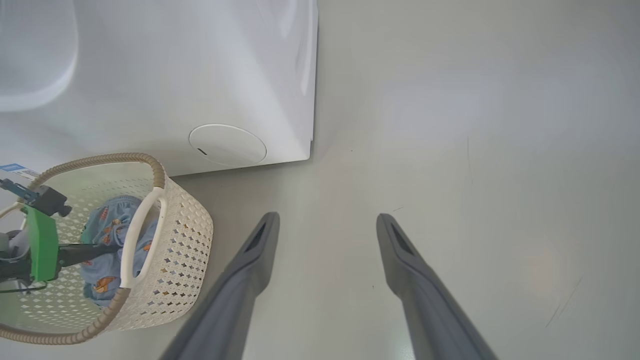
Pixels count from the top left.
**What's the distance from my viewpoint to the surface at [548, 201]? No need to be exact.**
283 millimeters

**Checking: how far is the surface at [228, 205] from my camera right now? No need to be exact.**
400 millimeters

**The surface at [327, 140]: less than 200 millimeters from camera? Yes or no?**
No

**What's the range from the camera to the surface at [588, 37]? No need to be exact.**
368 millimeters

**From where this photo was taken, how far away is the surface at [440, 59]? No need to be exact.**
423 millimeters

